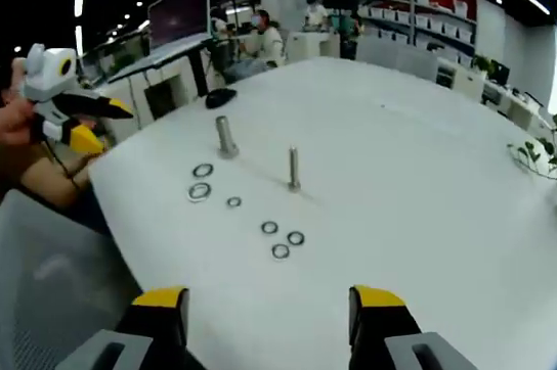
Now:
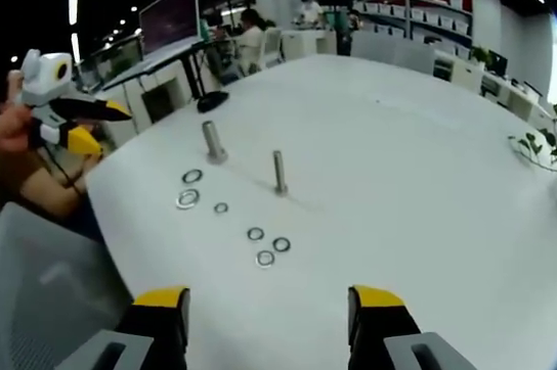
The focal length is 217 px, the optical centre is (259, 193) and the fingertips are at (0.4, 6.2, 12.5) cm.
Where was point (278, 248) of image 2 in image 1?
[293, 242]
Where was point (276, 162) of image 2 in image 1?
[292, 158]
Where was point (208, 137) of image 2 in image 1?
[221, 132]
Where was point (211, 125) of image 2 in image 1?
[224, 120]
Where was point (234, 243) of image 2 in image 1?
[247, 237]
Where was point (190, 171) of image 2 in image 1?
[201, 165]
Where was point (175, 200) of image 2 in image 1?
[186, 193]
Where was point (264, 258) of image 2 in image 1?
[279, 250]
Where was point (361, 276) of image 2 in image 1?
[365, 277]
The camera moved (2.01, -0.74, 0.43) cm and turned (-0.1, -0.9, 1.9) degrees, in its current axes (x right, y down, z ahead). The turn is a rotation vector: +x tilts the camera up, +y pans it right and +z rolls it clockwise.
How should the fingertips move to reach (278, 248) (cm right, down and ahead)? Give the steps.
Match in image 1: (293, 242)
Lens distortion: small
Corrected for the turn = (293, 242) rotated by (0.1, 0.9, -1.9) degrees = (298, 241)
Disparity in x = 298 - 278 = 20 px
Pixels from centre = 298 - 259 = 39 px
Depth = (focal length × move right - pixels from centre × move ahead) / disparity = (217 × 2.01 - 39 × 0.43) / 20 = (436.17 - 16.77) / 20 = 419.4 / 20 = 21.0 cm
Right of the camera = (x - centre x) × depth / focal length = (278 - 259) × 21.0 / 217 = 1.8 cm
Down from the camera = (y - centre y) × depth / focal length = (248 - 193) × 21.0 / 217 = 5.3 cm
Offset = (right, down, depth) - fingertips = (1.8, 5.3, 21.0) - (0.4, 6.2, 12.5) = (1.4, -0.9, 8.5) cm
If I closed now, would that point be between the fingertips? no
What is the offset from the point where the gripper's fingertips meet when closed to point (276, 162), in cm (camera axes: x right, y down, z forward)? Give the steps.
Match in image 1: (292, 158)
Lens distortion: small
Corrected for the turn = (292, 158) rotated by (0.1, 0.9, -1.9) degrees = (294, 156)
Disparity in x = 294 - 276 = 18 px
Pixels from centre = 294 - 259 = 35 px
Depth = (focal length × move right - pixels from centre × move ahead) / disparity = (217 × 2.01 - 35 × 0.43) / 18 = (436.17 - 15.05) / 18 = 421.12 / 18 = 23.4 cm
Right of the camera ≈ 1.9 cm
Down from the camera ≈ -3.5 cm
Offset = (right, down, depth) - fingertips = (1.9, -3.5, 23.4) - (0.4, 6.2, 12.5) = (1.5, -9.7, 10.9) cm
If I closed now, would that point be between the fingertips? no
